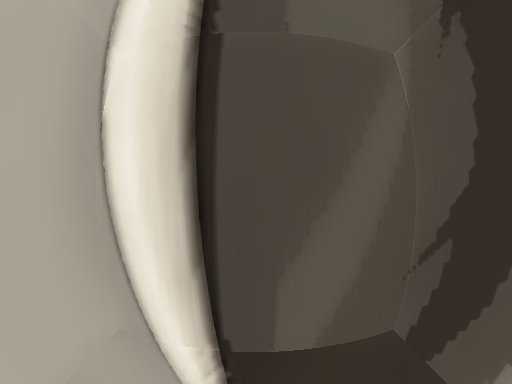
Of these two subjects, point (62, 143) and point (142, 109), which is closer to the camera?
point (62, 143)

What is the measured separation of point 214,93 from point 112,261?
0.194 meters

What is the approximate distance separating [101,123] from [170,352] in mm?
415

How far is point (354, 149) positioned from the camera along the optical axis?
8.2cm

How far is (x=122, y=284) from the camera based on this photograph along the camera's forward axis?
0.168 metres

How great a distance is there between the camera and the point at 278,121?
0.120 m

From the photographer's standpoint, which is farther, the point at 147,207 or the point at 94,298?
the point at 147,207

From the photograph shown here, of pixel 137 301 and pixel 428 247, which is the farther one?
pixel 137 301

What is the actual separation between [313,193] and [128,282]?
0.258m

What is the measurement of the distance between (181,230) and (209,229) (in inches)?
1.89

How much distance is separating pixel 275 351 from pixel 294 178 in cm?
17.5

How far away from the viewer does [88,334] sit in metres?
0.047

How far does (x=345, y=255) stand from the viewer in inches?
3.63

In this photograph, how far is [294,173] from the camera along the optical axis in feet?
0.379

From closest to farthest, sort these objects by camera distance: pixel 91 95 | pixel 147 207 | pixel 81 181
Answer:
pixel 81 181, pixel 91 95, pixel 147 207

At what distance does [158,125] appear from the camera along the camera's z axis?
21.8cm

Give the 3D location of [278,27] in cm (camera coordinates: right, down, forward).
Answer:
(1.5, -10.8, 10.3)

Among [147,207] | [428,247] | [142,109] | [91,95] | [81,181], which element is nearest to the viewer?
[428,247]

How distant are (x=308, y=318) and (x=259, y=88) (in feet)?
0.536

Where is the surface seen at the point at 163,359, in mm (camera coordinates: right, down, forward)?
(-158, 286, 240)

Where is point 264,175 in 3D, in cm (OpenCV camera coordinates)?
(0.6, -1.1, 14.0)

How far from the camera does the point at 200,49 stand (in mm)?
212

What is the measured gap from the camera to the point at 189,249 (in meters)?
0.279
